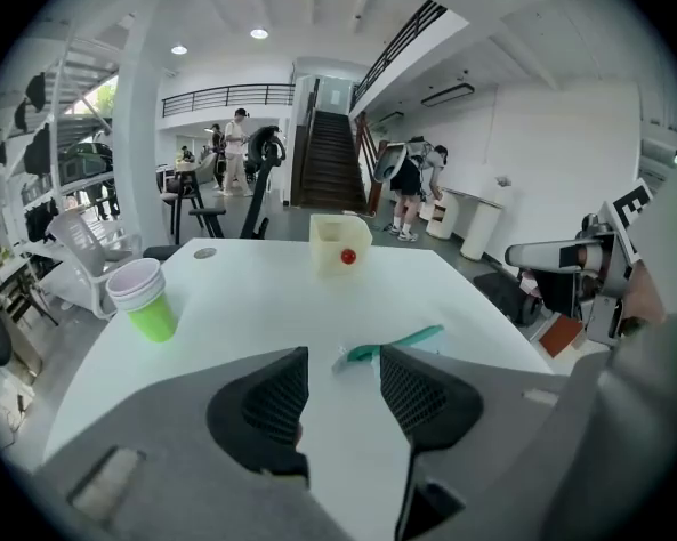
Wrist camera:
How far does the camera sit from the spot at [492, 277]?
1.191 m.

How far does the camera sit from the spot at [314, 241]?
0.348 m.

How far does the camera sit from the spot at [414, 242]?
2.043 m.

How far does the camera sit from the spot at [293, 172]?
2.367 m.

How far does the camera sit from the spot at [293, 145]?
2.093 m.

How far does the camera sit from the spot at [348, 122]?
3.949 m.

